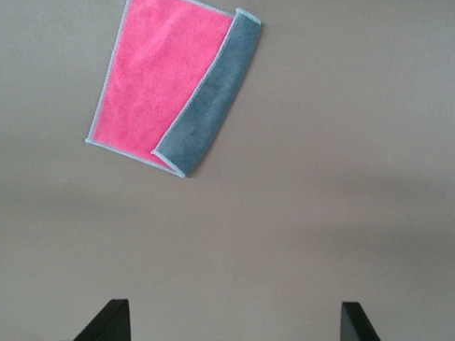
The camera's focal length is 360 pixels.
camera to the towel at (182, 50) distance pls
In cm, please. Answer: 51.1 cm
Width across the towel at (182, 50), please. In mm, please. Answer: 182 mm
